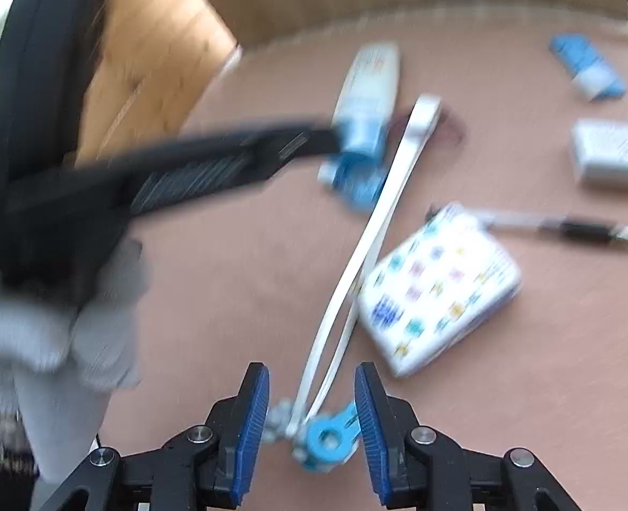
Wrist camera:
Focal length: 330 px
- Going by depth from the camera, is point (196, 209) the nearer one relative to point (562, 298)? Write 1 for yes and 0 for no.
- 0
- Judge whether point (494, 194) lies more than 10 inches away from the camera. Write 1 for yes and 0 for no.
- 0
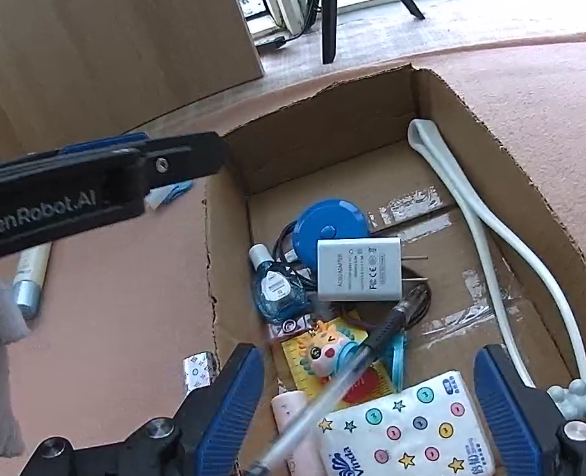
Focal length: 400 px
- Going by depth from the camera, is point (74, 25) the nearer one relative to point (492, 381)? Write 1 for yes and 0 for no.
- 0
- Judge whether point (508, 87) lies more than 5.4 inches away from the camera. Write 1 for yes and 0 for no.
- 1
